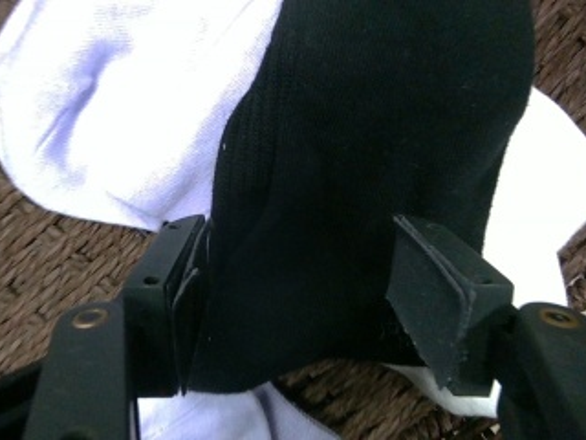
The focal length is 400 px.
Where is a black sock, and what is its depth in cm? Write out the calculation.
Position in the image: (379, 112)
Endpoints: (217, 177), (488, 212)
Span in pixels = sqrt((488 - 217)^2 + (212 - 177)^2) = 273 px
True span: about 7.1 cm
Depth = focal length * true span / span in pixels = 400 * 7.1 / 273 = 10.4 cm
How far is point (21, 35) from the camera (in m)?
0.115
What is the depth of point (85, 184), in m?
0.122
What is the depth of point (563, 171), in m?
0.127
